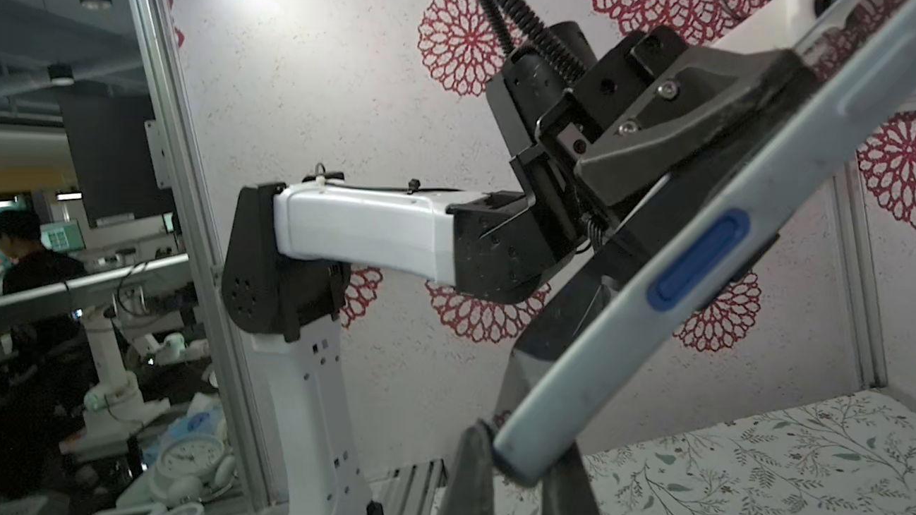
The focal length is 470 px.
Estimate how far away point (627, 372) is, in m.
0.086
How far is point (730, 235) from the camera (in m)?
0.085
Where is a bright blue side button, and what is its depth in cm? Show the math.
Pixel: (727, 231)
Edges: (651, 306), (745, 213)
Apparent span = sqrt((745 - 651)^2 + (306 - 213)^2) = 132 px
Real span ≈ 2.3 cm
Depth = focal length * real span / apparent span = 470 * 2.3 / 132 = 8.2 cm
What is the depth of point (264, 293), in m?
0.400
